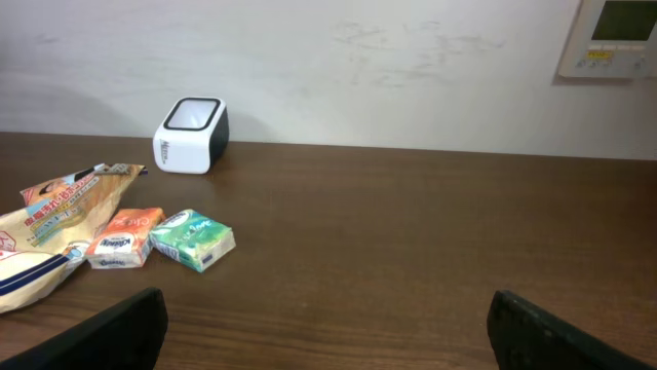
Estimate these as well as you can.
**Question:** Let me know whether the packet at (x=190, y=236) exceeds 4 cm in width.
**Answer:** yes

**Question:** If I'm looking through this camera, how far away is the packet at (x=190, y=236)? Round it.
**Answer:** about 0.35 m

